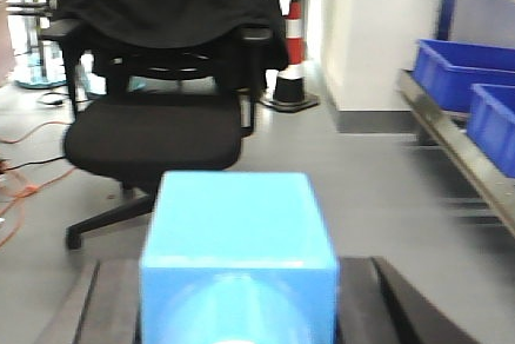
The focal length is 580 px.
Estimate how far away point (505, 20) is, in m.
2.240
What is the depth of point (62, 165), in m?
2.331
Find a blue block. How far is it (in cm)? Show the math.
Position in the image: (240, 264)
Opposite edges: (141, 308), (335, 308)
Size in pixels = 335 - 141 = 194 px
Real size ≈ 2.9 cm
Depth = focal length * real size / size in pixels = 580 * 2.9 / 194 = 8.7 cm
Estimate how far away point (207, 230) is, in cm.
9.4
